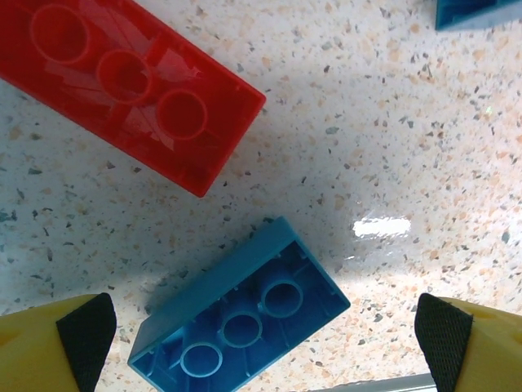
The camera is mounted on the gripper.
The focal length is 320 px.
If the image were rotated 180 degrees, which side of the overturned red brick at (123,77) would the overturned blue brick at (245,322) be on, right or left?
Left.
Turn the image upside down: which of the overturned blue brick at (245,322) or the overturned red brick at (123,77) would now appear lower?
The overturned red brick.
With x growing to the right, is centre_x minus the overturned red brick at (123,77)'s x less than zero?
No.
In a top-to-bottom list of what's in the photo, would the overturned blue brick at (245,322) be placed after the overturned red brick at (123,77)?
Yes.
